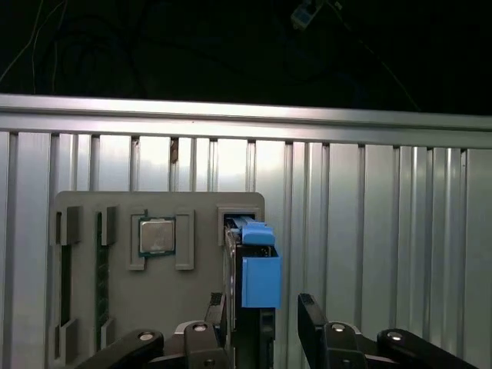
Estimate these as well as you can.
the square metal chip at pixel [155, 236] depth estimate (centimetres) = 29
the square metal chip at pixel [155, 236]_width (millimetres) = 32
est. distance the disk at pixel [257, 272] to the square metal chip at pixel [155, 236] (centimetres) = 17
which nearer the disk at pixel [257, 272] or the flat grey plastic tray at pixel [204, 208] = disk
